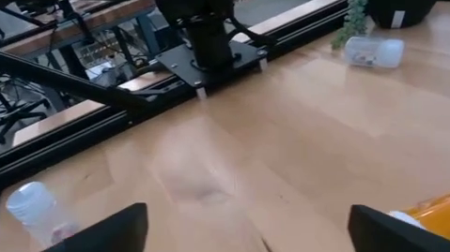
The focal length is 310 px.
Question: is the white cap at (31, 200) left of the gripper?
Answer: Yes.

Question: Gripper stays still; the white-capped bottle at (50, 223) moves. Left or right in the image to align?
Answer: right

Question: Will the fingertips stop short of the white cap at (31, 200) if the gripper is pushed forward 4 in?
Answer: Yes.

